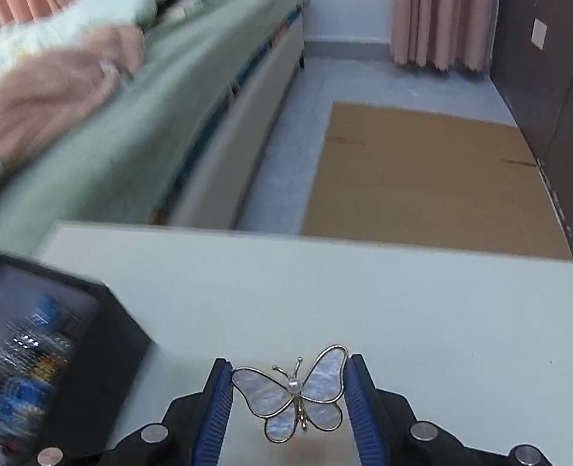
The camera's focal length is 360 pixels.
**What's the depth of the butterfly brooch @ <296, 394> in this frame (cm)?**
about 13.0 centimeters

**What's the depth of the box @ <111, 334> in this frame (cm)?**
about 15.0 centimeters

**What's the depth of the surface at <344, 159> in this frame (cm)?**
about 101.0 centimeters

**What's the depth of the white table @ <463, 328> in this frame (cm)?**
about 17.3 centimeters

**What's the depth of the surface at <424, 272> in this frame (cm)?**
about 20.0 centimeters

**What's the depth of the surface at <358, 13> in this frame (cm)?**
about 135.7 centimeters

